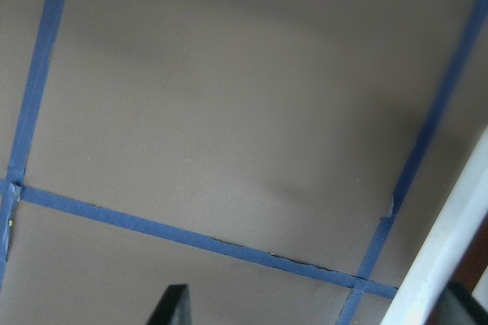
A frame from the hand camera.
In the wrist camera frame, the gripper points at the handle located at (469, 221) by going up.
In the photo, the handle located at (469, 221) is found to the right of the gripper.
